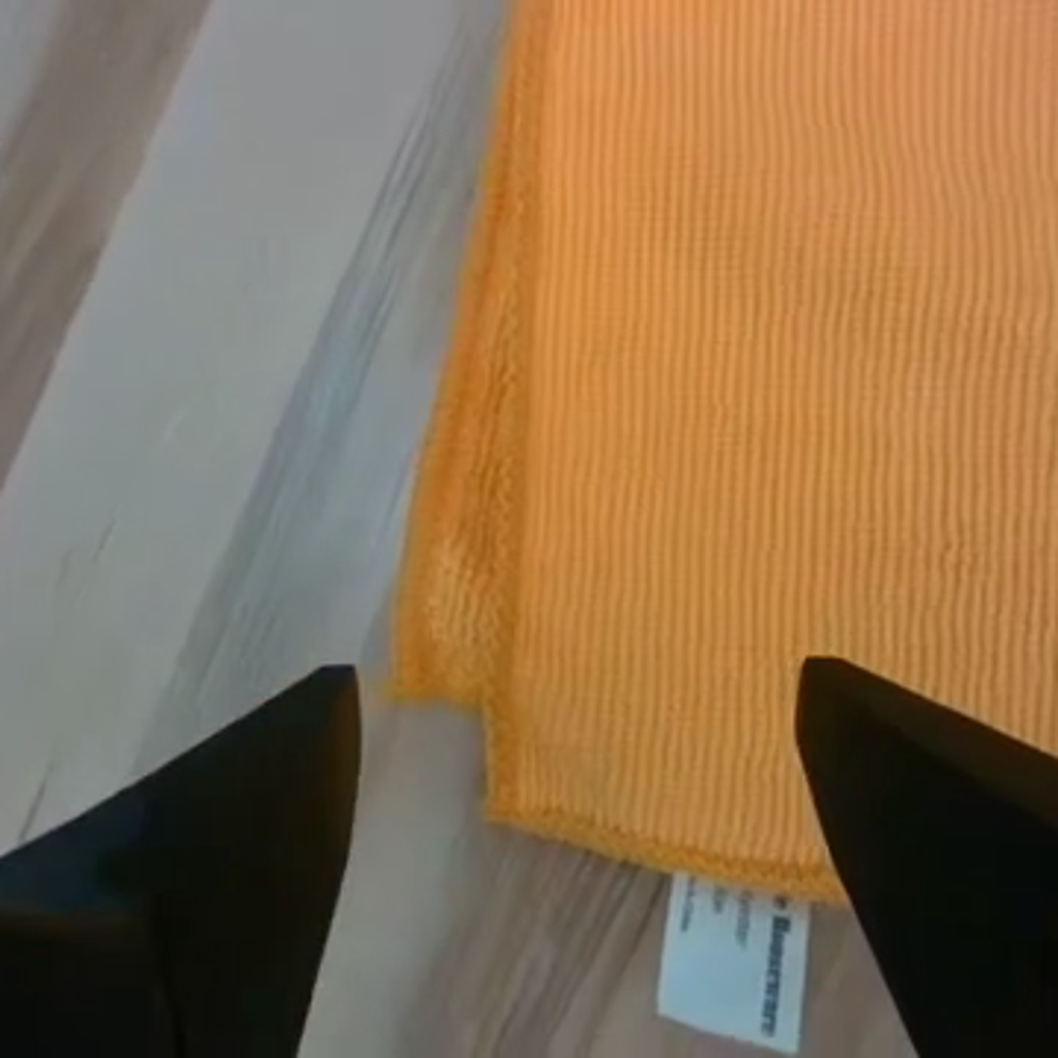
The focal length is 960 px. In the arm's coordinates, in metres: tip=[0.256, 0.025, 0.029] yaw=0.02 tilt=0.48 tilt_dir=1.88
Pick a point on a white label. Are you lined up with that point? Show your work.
White label: pixel (742, 956)
Going straight down, the gripper lands at: (589, 689)
Error right in the picture ≈ 0.023 m
Error up in the picture ≈ -0.040 m
Picture right, in the arm's axes = (cos(yaw), sin(yaw)) = (cos(0.02), sin(0.02)) = (1.000, 0.020)
Picture up, in the arm's axes = (-sin(yaw), cos(yaw)) = (-0.020, 1.000)
Move = error right · picture right + error up · picture up = 0.023 · (1.000, 0.020) + (-0.040) · (-0.020, 1.000) = (0.024, -0.040) m
Target = tip + move = (0.256, 0.025) + (0.024, -0.040) = (0.280, -0.015) m
Length of the move = √(0.024² + (-0.040)²) = 0.047 m
Lined up (within 0.02 m)? 0.047 ≥ 0.02, so no
